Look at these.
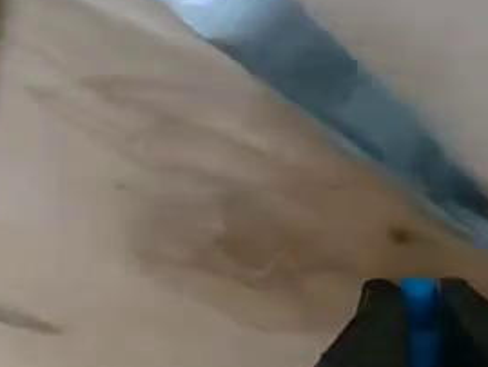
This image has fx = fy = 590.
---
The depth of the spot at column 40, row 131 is 119 mm.
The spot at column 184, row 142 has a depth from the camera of 114 mm.
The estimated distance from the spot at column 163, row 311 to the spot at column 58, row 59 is 51 mm.
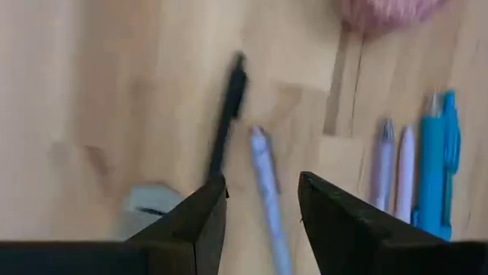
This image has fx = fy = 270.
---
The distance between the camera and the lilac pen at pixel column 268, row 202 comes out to 184 mm.
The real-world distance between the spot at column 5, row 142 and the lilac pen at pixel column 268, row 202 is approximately 171 mm.
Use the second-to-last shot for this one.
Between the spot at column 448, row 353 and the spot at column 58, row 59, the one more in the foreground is the spot at column 448, row 353.
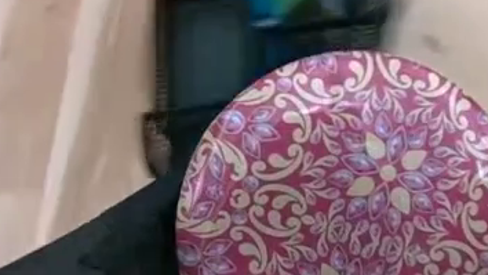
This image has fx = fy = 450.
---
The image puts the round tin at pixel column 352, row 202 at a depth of 81 mm.
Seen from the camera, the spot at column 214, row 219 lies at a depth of 82 mm.
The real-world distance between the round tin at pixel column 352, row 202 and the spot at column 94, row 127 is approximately 203 mm.
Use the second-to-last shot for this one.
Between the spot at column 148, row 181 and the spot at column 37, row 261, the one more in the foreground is the spot at column 37, row 261.
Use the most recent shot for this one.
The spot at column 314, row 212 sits 81 mm from the camera.
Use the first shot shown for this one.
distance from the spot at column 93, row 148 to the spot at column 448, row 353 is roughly 75 mm
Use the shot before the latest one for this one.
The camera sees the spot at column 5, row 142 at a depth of 160 mm.
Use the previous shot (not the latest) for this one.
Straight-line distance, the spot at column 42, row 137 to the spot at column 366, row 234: 185 mm.
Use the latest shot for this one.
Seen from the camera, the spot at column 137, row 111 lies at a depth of 256 mm.
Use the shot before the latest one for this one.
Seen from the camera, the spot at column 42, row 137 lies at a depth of 163 mm.
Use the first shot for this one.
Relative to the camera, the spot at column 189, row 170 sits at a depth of 115 mm.
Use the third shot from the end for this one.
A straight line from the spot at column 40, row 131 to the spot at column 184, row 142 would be 27 mm long.
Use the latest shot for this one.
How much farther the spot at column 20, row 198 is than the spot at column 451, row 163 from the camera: 168 mm.
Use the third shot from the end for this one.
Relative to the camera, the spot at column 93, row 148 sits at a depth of 118 mm.
